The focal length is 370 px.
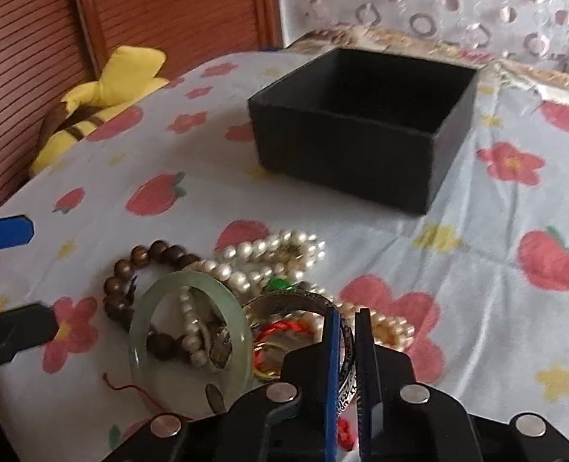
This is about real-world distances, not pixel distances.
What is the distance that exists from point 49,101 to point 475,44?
1993 millimetres

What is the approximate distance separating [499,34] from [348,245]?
202.4 centimetres

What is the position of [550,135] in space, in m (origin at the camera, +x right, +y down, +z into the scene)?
(0.232, -0.086, 0.259)

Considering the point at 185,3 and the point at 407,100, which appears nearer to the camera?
the point at 407,100

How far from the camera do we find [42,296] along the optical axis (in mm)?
219

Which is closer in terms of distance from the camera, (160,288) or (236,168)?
(160,288)

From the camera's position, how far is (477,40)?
5.362 feet

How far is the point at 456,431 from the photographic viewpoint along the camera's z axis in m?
0.059

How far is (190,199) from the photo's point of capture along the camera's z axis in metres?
0.265

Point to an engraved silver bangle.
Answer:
(289,304)

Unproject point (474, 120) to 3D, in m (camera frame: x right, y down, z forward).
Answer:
(0.167, -0.101, 0.290)

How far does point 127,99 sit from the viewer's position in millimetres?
685

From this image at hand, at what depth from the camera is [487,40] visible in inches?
63.13

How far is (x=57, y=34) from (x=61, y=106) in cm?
28.1

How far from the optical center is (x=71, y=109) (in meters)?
0.603

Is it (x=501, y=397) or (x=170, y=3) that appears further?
(x=170, y=3)

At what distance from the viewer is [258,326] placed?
0.536 ft

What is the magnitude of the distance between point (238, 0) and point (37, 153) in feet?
2.920
